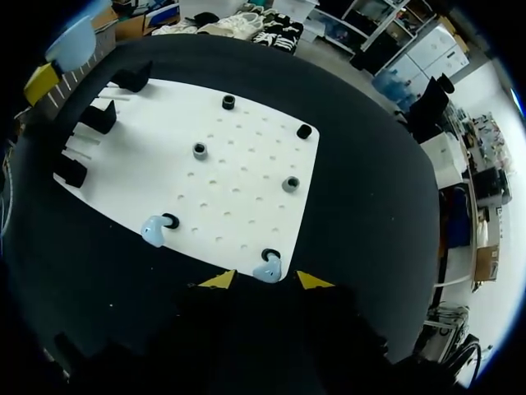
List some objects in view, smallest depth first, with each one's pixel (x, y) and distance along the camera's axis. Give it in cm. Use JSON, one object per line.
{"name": "light blue plastic part", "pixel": [151, 231], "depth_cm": 8.5}
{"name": "light blue plastic part", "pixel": [270, 271], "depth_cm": 9.9}
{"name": "gray cylinder", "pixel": [200, 150], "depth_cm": 12.8}
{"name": "white pegboard", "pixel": [237, 182], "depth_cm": 13.8}
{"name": "black cylinder", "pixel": [228, 103], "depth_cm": 13.9}
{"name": "gray cylinder", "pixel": [290, 184], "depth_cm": 14.4}
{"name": "black cylinder", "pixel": [303, 132], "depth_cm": 15.6}

